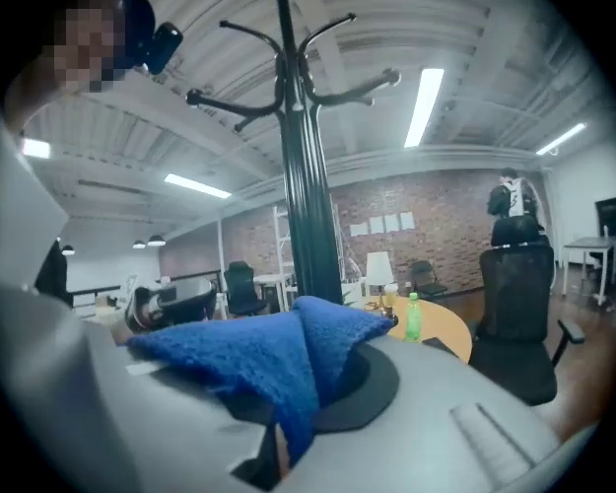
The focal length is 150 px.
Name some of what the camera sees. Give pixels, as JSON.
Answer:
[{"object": "pole", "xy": [306, 213]}, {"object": "cloth", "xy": [279, 356]}]

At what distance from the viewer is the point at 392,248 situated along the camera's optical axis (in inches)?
97.45

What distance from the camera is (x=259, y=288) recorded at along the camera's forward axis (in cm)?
246.5

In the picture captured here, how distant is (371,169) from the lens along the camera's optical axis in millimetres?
2512

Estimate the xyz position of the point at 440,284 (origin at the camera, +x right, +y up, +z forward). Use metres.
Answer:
(2.433, -0.710, 2.154)

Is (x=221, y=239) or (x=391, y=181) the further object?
(x=221, y=239)

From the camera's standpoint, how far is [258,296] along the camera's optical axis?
8.193ft

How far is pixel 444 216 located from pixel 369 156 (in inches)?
69.18

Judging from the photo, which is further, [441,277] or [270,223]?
[270,223]

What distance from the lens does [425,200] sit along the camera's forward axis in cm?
223.5

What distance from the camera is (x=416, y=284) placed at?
7.256ft

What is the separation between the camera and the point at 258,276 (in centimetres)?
341.9

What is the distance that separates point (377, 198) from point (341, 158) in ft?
3.281

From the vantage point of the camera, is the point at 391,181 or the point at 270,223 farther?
the point at 270,223

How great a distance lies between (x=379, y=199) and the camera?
253.2 cm

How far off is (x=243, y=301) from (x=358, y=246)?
2.232 m

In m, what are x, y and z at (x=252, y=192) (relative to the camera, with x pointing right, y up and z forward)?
(-1.262, 1.224, 3.171)

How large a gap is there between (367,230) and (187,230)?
5668 mm
